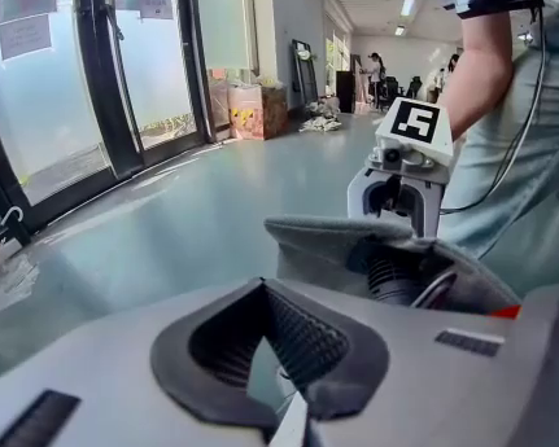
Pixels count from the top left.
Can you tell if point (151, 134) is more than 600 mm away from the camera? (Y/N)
Y

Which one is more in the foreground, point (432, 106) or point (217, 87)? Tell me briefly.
Should be point (432, 106).

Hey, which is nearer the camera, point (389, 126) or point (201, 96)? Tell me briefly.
Going with point (389, 126).

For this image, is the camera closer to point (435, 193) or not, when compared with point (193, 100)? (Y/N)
Y

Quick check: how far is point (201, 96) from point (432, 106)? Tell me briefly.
It's about 1474 mm.

